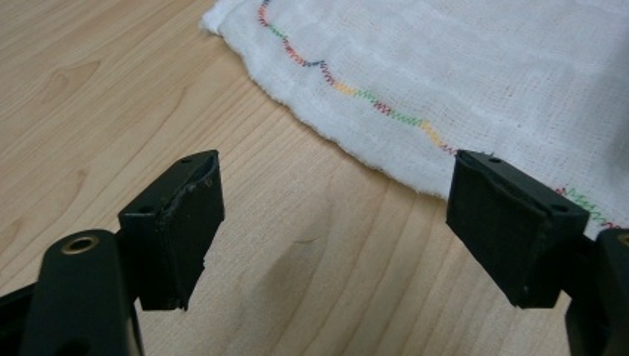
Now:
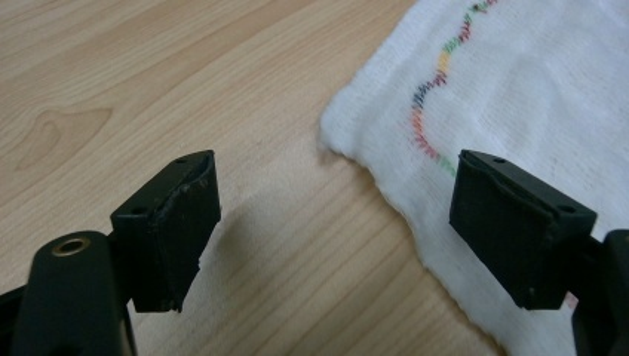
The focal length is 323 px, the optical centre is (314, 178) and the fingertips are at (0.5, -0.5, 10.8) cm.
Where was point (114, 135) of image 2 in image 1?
[102, 75]
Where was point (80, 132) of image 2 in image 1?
[80, 77]
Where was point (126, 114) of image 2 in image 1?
[109, 62]
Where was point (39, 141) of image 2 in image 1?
[55, 86]
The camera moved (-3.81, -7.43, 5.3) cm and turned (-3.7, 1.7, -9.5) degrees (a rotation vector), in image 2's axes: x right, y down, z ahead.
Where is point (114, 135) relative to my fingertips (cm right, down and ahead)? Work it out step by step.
Same point in image 1: (102, 75)
Lens distortion: small
Corrected for the turn = (102, 75) rotated by (3.7, -1.7, 9.5) degrees = (105, 13)
Disparity in y = 13 - 135 = -122 px
Pixels from centre = 13 - 178 = -165 px
Depth = (focal length × move down - pixels from centre × move ahead) / disparity = (323 × (-7.43) - (-165) × 5.3) / (-122) = (-2399.89 - (-874.5)) / (-122) = -1525.39 / (-122) = 12.5 cm
Right of the camera = (x - centre x) × depth / focal length = (114 - 314) × 12.5 / 323 = -7.7 cm
Down from the camera = (y - centre y) × depth / focal length = (135 - 178) × 12.5 / 323 = -1.7 cm
Offset = (right, down, depth) - fingertips = (-7.7, -1.7, 12.5) - (0.5, -0.5, 10.8) = (-8.2, -1.2, 1.7) cm
Between the fingers? no
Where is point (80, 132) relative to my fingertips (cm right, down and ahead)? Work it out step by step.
Same point in image 1: (80, 77)
Lens distortion: small
Corrected for the turn = (80, 77) rotated by (3.7, -1.7, 9.5) degrees = (81, 11)
Disparity in y = 11 - 132 = -121 px
Pixels from centre = 11 - 178 = -167 px
Depth = (focal length × move down - pixels from centre × move ahead) / disparity = (323 × (-7.43) - (-167) × 5.3) / (-121) = (-2399.89 - (-885.1)) / (-121) = -1514.79 / (-121) = 12.5 cm
Right of the camera = (x - centre x) × depth / focal length = (80 - 314) × 12.5 / 323 = -9.1 cm
Down from the camera = (y - centre y) × depth / focal length = (132 - 178) × 12.5 / 323 = -1.8 cm
Offset = (right, down, depth) - fingertips = (-9.1, -1.8, 12.5) - (0.5, -0.5, 10.8) = (-9.6, -1.3, 1.7) cm
Between the fingers? no
